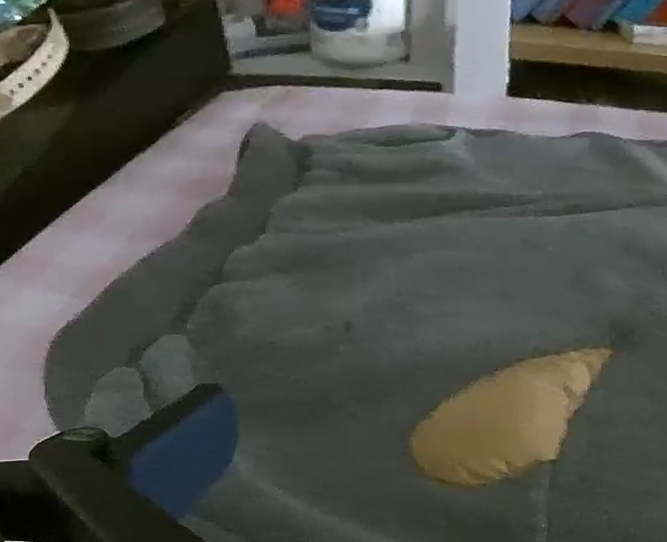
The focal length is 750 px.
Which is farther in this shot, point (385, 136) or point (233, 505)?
point (385, 136)

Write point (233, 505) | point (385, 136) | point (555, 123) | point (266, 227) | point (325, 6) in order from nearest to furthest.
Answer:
point (233, 505)
point (266, 227)
point (385, 136)
point (555, 123)
point (325, 6)

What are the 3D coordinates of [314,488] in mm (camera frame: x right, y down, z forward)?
(-6, 57, 191)

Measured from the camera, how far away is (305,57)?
64.3cm

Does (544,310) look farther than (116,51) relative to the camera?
No

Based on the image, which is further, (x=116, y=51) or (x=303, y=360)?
(x=116, y=51)

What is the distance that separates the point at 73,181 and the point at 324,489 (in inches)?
11.35

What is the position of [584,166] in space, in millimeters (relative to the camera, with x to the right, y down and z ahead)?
(133, -55, 379)

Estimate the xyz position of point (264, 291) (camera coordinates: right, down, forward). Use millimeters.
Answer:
(-23, 7, 244)

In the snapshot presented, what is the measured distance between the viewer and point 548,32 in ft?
1.825

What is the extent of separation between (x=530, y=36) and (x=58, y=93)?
353mm

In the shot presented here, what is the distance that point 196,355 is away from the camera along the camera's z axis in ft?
0.742

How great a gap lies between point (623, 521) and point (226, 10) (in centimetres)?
62.6

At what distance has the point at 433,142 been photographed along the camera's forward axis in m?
0.381

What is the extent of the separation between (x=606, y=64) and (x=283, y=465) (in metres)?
0.437

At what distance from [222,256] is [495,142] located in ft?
0.641

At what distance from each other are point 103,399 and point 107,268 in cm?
13.5

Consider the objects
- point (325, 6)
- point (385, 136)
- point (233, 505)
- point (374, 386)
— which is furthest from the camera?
point (325, 6)

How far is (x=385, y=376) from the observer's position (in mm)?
217

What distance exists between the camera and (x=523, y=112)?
496 millimetres

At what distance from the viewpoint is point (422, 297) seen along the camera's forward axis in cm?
24.0

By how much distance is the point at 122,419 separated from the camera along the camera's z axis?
19.5cm

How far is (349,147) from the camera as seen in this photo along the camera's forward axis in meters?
0.357
